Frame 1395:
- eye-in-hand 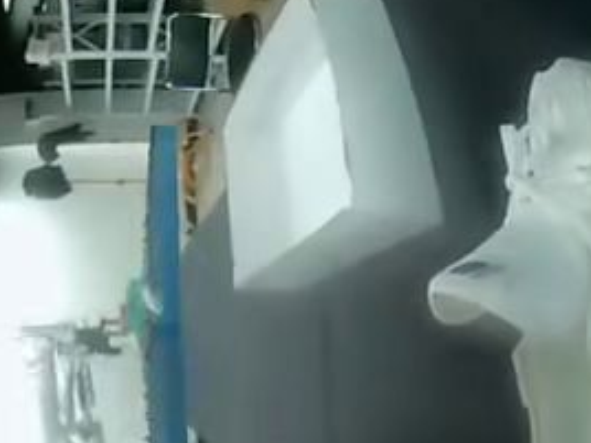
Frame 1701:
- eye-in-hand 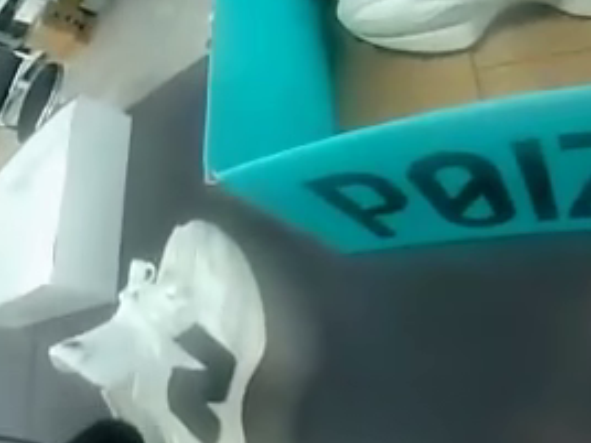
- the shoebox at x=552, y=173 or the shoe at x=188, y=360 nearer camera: shoebox
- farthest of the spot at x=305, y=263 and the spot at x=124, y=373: spot at x=305, y=263
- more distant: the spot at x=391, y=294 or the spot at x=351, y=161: spot at x=391, y=294
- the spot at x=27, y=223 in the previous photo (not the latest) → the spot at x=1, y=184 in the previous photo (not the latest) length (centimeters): 59.7
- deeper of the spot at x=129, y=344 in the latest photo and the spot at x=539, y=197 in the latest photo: spot at x=129, y=344 in the latest photo
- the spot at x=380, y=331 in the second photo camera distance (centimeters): 34.8
